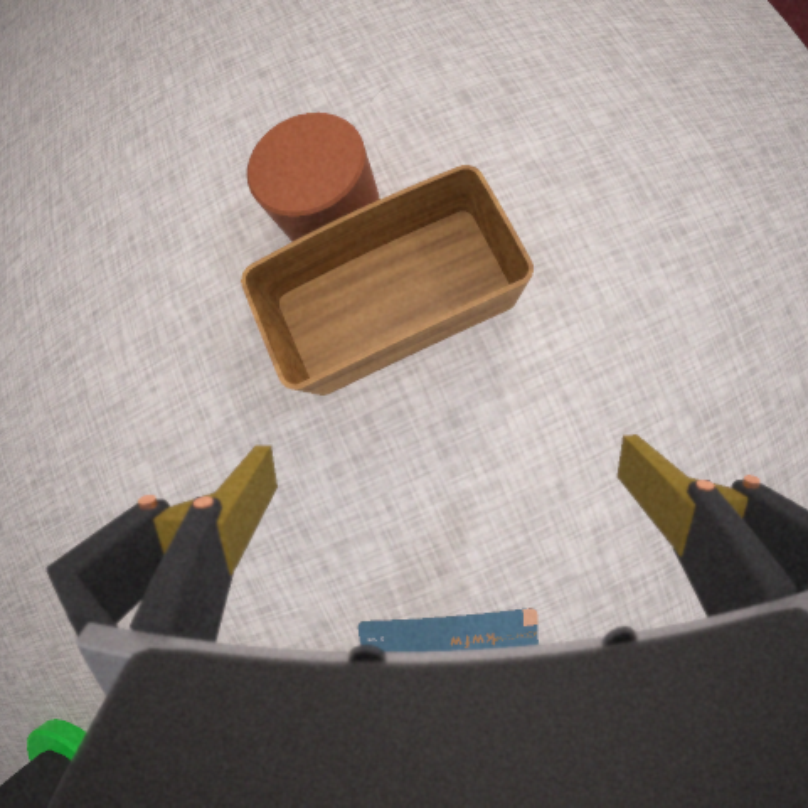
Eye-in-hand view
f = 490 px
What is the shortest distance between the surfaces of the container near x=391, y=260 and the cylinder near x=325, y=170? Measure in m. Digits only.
0.004
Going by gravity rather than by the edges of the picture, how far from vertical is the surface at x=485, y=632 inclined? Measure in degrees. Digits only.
90
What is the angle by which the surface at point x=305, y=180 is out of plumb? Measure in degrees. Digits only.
90
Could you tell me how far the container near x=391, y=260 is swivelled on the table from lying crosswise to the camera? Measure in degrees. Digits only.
25
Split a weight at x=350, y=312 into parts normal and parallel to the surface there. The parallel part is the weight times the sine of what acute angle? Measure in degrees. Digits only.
0
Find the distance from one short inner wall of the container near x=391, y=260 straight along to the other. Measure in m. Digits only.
0.101
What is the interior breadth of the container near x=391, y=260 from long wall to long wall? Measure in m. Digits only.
0.051
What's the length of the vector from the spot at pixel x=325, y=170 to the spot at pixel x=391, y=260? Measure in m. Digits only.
0.057
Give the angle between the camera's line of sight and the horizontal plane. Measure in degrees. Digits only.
85
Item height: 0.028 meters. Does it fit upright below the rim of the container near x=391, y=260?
yes
